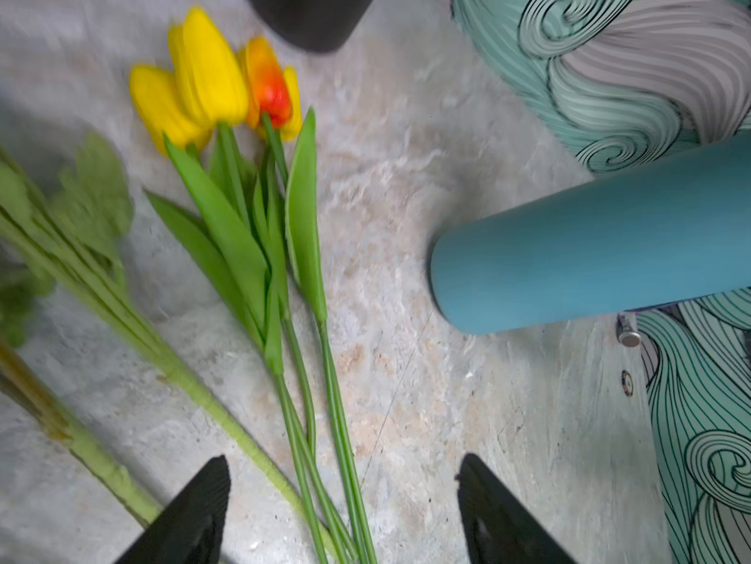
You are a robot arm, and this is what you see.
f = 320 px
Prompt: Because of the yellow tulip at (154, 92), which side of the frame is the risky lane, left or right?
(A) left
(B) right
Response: (A) left

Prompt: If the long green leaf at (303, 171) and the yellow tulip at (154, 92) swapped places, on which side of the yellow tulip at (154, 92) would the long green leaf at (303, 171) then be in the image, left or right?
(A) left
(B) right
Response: (A) left

